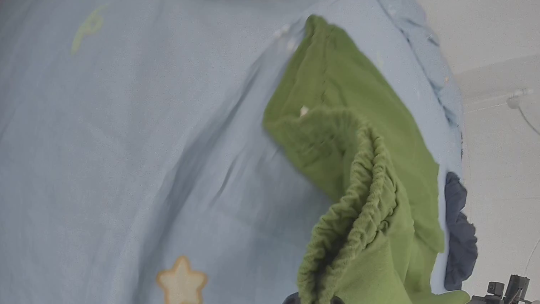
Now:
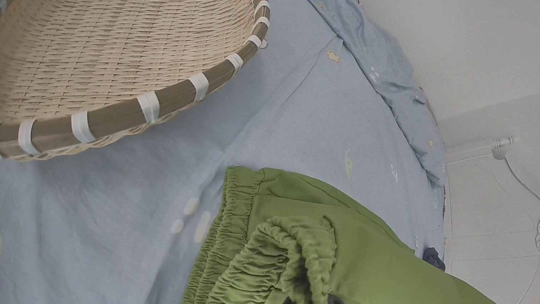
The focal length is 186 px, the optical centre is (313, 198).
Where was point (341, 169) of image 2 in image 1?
[376, 59]
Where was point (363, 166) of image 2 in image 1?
[392, 68]
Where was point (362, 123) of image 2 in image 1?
[387, 40]
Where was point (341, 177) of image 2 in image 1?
[377, 65]
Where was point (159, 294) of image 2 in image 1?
[258, 70]
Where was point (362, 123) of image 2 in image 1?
[387, 39]
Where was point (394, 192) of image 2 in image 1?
[418, 103]
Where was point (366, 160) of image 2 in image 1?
[394, 66]
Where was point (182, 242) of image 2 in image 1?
[279, 45]
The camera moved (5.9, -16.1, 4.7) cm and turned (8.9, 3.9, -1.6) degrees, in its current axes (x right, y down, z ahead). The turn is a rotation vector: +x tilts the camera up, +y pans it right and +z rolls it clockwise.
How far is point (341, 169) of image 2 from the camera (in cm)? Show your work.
In image 1: (376, 59)
Lens distortion: too large to triangulate
Estimated depth ≈ 28.1 cm
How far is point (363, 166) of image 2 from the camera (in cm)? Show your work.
In image 1: (392, 68)
Lens distortion: too large to triangulate
Estimated depth ≈ 33.4 cm
